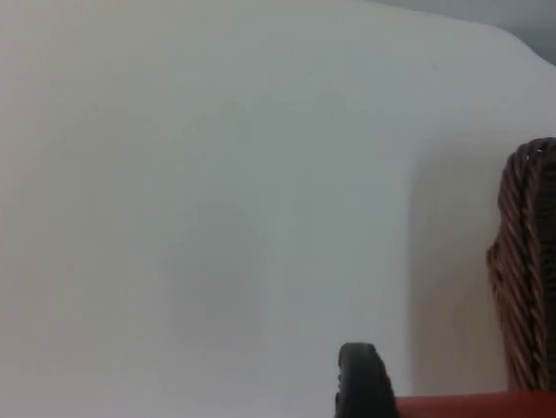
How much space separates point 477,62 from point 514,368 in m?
0.238

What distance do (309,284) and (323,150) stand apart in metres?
0.088

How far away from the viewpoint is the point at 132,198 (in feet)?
1.100

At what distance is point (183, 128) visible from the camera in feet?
1.181

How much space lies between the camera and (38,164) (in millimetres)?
335

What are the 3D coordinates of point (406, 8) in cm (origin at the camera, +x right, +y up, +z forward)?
(9.1, 14.2, 43.1)

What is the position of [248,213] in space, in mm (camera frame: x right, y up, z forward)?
(-17, -3, 343)

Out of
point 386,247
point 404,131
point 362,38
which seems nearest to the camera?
point 386,247

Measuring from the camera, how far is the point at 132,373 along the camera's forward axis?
29.6 cm

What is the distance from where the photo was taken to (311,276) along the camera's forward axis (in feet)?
1.093

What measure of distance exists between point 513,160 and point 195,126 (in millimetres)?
180

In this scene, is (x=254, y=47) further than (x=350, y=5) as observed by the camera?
No

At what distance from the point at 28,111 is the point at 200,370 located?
18.0cm

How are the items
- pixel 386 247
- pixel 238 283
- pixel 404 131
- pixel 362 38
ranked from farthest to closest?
pixel 362 38 → pixel 404 131 → pixel 386 247 → pixel 238 283

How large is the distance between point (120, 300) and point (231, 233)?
0.231 ft

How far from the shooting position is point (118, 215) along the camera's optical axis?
0.330 metres

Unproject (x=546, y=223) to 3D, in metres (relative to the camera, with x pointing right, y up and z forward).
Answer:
(0.152, -0.008, 0.342)

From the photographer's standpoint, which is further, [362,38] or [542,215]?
[362,38]

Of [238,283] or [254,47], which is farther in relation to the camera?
[254,47]

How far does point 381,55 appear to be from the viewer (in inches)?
16.10

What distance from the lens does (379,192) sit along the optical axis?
36.3 cm

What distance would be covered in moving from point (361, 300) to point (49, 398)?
0.550 ft

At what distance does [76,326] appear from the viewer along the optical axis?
30.1 centimetres
